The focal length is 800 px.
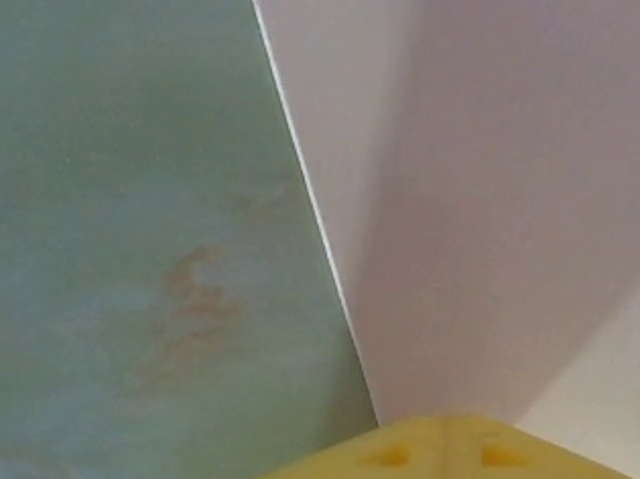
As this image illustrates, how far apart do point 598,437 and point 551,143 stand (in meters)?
0.038

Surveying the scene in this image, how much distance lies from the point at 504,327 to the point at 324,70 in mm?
38

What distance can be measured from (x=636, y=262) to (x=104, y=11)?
7.0 centimetres

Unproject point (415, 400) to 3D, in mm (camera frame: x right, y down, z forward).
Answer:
(11, 19, 95)

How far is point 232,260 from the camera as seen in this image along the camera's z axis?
8.9 cm

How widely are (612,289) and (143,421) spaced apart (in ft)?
0.188

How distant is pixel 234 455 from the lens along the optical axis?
9.1 cm

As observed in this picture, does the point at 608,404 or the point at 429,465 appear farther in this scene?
the point at 608,404

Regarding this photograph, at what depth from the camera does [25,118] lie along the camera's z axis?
83 millimetres

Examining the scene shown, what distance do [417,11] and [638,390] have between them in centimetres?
5.6

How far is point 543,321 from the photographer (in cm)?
9.7

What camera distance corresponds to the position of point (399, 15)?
0.296 ft

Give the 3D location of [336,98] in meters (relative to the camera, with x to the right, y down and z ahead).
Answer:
(0.002, -0.016, 0.089)

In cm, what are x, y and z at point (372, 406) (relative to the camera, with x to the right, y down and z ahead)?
(0.6, 1.9, 9.4)

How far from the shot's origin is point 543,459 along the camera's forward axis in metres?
0.080

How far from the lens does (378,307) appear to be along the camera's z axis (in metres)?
0.093

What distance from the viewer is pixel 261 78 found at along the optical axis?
88 mm

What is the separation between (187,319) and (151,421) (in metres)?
0.011

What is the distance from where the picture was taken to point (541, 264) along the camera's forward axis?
96 mm
